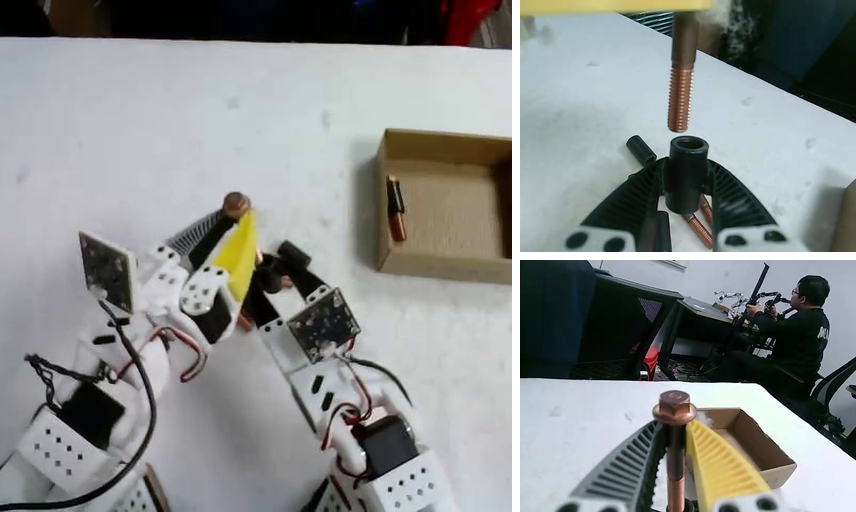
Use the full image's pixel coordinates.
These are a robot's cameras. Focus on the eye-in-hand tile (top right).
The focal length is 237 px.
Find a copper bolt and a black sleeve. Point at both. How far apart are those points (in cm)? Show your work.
Copper bolt: pixel (681, 84), depth: about 9.7 cm
Black sleeve: pixel (686, 172), depth: about 11.4 cm
Offset across the image: about 4.0 cm
Depth offset = 11.4 - 9.7 = 1.7 cm
Distance = sqrt(offset across the image^2 + depth offset^2) = sqrt(4.0^2 + 1.7^2) = 4.3 cm
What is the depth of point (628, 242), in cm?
7.3
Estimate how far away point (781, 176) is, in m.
0.260
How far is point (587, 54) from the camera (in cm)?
39.1
